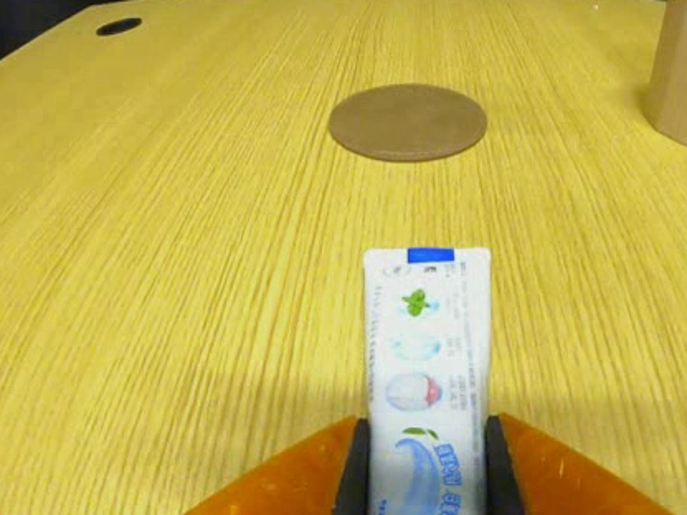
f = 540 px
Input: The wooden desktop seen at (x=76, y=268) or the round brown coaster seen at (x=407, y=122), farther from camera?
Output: the round brown coaster
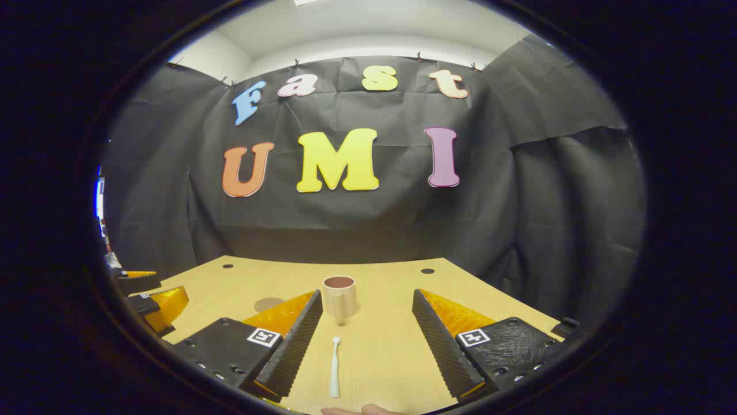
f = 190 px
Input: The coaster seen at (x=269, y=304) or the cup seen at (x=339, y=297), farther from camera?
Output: the coaster
